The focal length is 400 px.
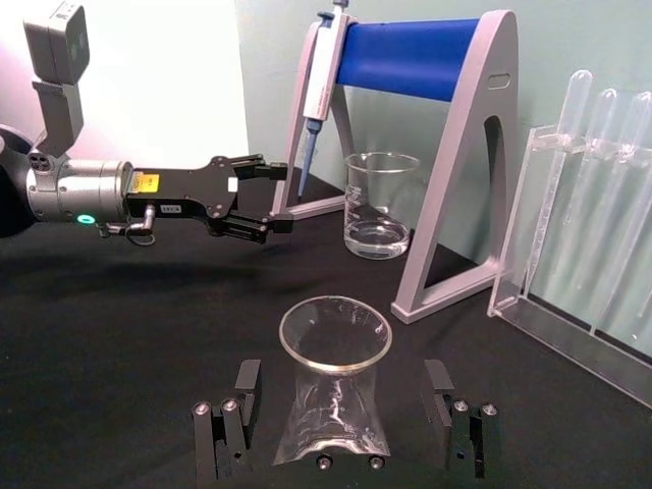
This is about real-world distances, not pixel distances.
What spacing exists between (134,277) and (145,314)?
0.262ft

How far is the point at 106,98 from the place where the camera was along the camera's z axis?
33.87 inches

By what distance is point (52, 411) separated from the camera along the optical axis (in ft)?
0.978

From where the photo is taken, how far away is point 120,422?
29.0cm

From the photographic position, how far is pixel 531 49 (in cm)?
38.0

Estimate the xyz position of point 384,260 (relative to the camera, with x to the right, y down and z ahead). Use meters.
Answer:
(0.076, 0.019, 0.501)

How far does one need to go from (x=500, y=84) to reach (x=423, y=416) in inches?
10.75

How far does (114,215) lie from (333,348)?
258 mm

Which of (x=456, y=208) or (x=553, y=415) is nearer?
(x=553, y=415)

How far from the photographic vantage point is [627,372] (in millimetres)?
328

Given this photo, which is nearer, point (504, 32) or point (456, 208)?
point (504, 32)

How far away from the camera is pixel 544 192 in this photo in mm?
347

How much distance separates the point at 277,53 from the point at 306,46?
1.143 feet

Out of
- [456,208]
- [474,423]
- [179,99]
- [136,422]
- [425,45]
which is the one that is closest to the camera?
[474,423]

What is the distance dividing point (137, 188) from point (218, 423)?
27.4 centimetres

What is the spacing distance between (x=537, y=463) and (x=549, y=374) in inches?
3.59

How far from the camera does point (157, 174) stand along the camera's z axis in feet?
1.196

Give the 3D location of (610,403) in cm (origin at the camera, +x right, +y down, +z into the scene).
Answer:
(22.0, 12.2, 30.4)

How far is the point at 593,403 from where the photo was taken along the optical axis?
0.304m

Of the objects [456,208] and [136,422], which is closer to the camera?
[136,422]

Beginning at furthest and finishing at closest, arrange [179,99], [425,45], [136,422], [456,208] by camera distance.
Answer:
1. [179,99]
2. [456,208]
3. [425,45]
4. [136,422]

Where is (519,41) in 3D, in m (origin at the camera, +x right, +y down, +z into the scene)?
(0.190, -0.199, 0.387)

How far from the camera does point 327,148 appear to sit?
729 millimetres
